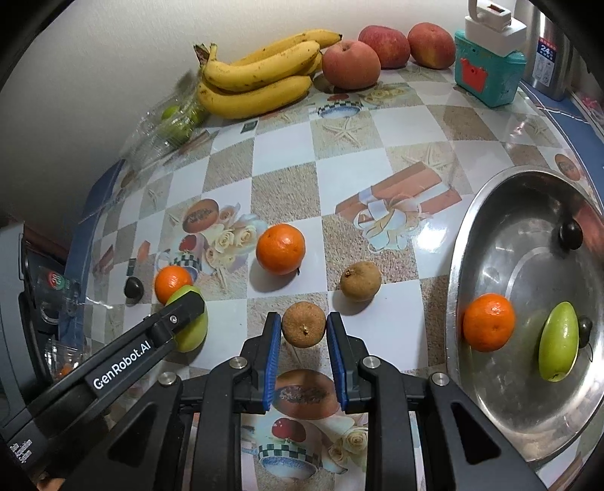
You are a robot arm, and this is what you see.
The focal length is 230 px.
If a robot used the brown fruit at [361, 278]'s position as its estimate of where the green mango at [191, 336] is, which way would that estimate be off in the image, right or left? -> Right.
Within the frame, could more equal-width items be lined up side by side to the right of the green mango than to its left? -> Yes.
